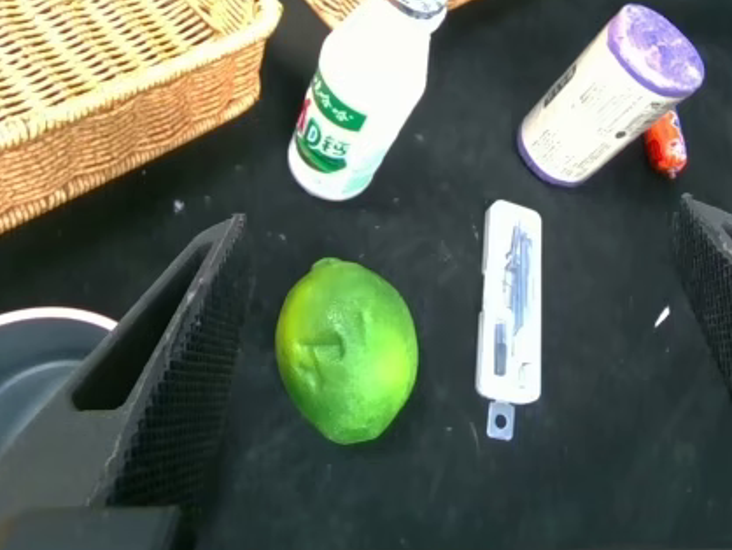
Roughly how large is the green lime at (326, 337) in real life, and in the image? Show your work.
Actual span ≈ 7.1 cm
Opposite edges: (282, 304), (408, 398)
Span in the image = √((408 − 282)² + (398 − 304)²) = 157 px
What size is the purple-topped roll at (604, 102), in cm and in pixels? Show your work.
Actual span ≈ 12.3 cm
Opposite edges: (535, 172), (677, 30)
Span in the image = √((677 − 535)² + (172 − 30)²) = 201 px
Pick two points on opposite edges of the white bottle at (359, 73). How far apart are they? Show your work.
Actual span ≈ 4.9 cm
Opposite edges: (318, 60), (421, 95)
Span in the image = √((421 − 318)² + (95 − 60)²) = 109 px
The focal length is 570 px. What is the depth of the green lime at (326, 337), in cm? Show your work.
Distance = focal length × actual span ÷ span in the image = 570 × 7.1 ÷ 157 = 25.8 cm
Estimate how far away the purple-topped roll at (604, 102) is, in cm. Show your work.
Distance = focal length × actual span ÷ span in the image = 570 × 12.3 ÷ 201 = 34.9 cm
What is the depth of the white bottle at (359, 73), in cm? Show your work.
Distance = focal length × actual span ÷ span in the image = 570 × 4.9 ÷ 109 = 25.6 cm
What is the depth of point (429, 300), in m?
0.332
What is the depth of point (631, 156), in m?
0.454
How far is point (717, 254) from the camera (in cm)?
10.3
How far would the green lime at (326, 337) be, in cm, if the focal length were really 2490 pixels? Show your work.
Distance = focal length × actual span ÷ span in the image = 2490 × 7.1 ÷ 157 = 112.6 cm
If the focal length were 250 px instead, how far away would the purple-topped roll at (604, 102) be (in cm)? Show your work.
Distance = focal length × actual span ÷ span in the image = 250 × 12.3 ÷ 201 = 15.3 cm
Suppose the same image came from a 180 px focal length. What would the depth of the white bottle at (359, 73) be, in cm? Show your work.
Distance = focal length × actual span ÷ span in the image = 180 × 4.9 ÷ 109 = 8.1 cm
